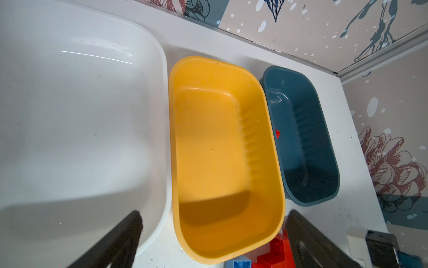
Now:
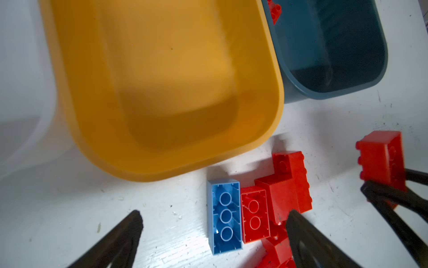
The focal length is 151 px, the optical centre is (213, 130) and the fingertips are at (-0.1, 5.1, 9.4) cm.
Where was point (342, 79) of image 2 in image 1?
[315, 191]
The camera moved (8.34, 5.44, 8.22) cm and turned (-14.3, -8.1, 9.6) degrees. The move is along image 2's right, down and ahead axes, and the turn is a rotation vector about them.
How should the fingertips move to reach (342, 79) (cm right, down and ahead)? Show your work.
Same point in image 1: (315, 191)
Lens distortion: small, but non-square pixels can throw off triangulation
Estimated depth ≈ 21.5 cm
Right of the camera ≈ 18.5 cm
Down from the camera ≈ -6.8 cm
From the fingertips = (right, down, depth) - fingertips = (18.5, -6.8, 21.5) - (-0.1, 5.1, 9.4) = (18.6, -11.9, 12.1) cm
Between the fingers? no
